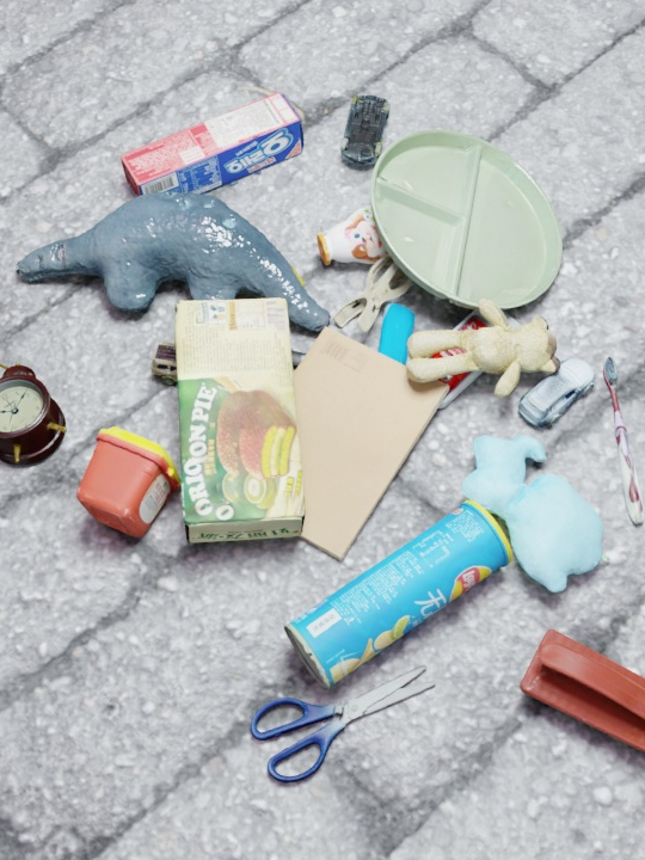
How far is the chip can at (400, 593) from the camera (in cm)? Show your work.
Opposite edges: (302, 659), (502, 522)
Actual size across the line of sight ≈ 22.1 cm
Size in the image = sqrt((502 - 302)^2 + (659 - 522)^2) = 242 px
Focal length ≈ 1100 px
Distance = focal length * actual size / size in the image = 1100 * 22.1 / 242 = 100.5 cm
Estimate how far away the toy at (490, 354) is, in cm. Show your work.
Opposite edges: (406, 344), (557, 368)
Actual size across the line of sight ≈ 15.3 cm
Size in the image = sqrt((557 - 406)^2 + (368 - 344)^2) = 153 px
Distance = focal length * actual size / size in the image = 1100 * 15.3 / 153 = 110.0 cm
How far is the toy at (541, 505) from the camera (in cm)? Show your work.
Opposite edges: (476, 437), (585, 572)
Actual size across the line of sight ≈ 16.5 cm
Size in the image = sqrt((585 - 476)^2 + (572 - 437)^2) = 174 px
Distance = focal length * actual size / size in the image = 1100 * 16.5 / 174 = 104.3 cm
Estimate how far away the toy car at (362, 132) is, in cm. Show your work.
Opposite edges: (374, 95), (357, 169)
Actual size across the line of sight ≈ 9.0 cm
Size in the image = sqrt((374 - 357)^2 + (169 - 95)^2) = 76 px
Distance = focal length * actual size / size in the image = 1100 * 9.0 / 76 = 130.3 cm
